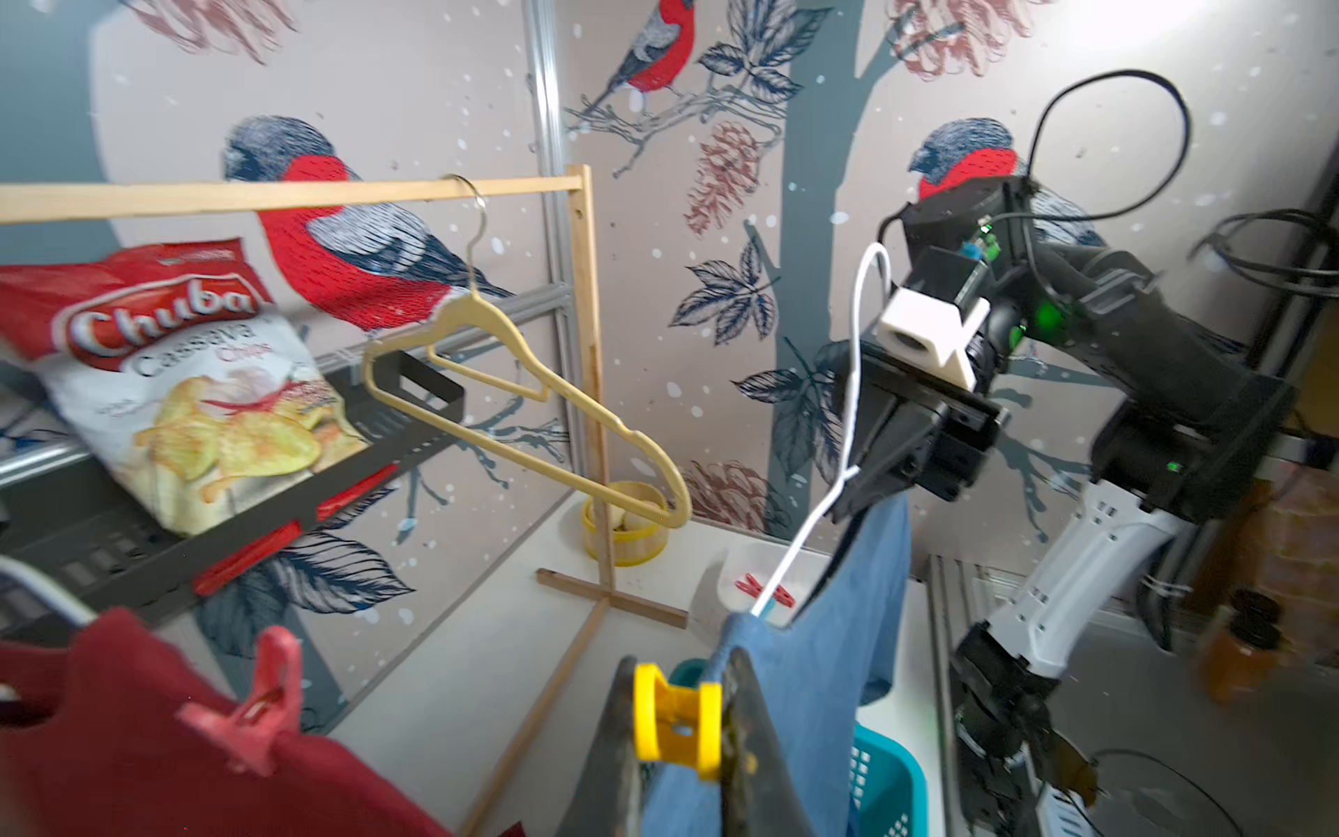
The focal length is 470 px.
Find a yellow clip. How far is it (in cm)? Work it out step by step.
Pixel: (667, 707)
Edge pixels: (634, 721), (721, 723)
Apparent size = sqrt((721 - 634)**2 + (723 - 721)**2) = 87 px
Actual size ~ 1.4 cm
Distance from the camera = focal length * actual size / apparent size = 470 * 1.4 / 87 = 7.6 cm
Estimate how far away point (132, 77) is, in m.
0.404
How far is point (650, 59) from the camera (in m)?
0.739
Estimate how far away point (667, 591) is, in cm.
78.9
